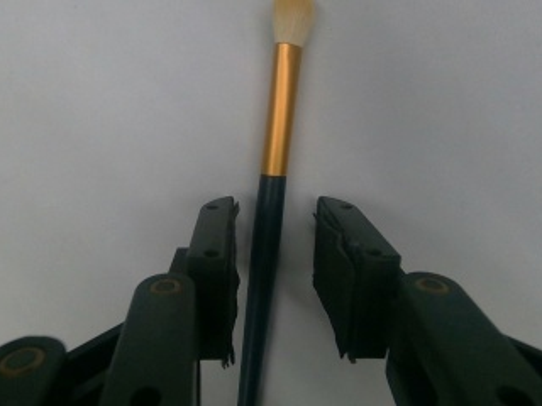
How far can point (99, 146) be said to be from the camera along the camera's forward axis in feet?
0.349

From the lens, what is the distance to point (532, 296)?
0.383ft

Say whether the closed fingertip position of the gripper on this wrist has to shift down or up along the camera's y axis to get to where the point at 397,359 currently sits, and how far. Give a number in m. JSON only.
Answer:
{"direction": "down", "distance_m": 0.021}

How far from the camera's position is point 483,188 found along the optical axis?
111 millimetres

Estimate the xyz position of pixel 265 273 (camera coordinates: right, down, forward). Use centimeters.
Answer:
(-0.2, 2.1, 10.9)

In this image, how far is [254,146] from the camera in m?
0.107

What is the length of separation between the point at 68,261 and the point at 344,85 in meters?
0.100

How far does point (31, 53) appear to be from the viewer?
0.331ft

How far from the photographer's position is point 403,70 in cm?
10.4

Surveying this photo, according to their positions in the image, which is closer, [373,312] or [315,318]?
[373,312]

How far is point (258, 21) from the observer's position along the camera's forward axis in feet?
0.331

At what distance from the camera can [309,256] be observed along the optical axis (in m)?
0.114

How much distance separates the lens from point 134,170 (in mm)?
108

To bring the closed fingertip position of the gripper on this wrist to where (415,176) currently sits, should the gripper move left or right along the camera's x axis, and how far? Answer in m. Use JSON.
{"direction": "right", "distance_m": 0.041}

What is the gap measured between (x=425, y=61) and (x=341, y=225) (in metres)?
0.057

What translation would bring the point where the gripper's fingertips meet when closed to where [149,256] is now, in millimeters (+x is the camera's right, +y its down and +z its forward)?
(-38, 10, 0)

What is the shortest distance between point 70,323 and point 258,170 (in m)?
0.080

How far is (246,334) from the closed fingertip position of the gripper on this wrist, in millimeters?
36

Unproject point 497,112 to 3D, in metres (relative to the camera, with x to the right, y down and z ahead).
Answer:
(0.063, -0.025, 0.107)

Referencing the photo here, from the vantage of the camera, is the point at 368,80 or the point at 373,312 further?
the point at 368,80

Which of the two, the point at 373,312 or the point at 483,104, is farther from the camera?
the point at 483,104

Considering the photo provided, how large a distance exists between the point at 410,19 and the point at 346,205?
0.179 feet

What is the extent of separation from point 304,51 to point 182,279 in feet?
0.234

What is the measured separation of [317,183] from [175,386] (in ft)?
0.246

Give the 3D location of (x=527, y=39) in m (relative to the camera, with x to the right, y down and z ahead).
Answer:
(0.068, -0.044, 0.103)
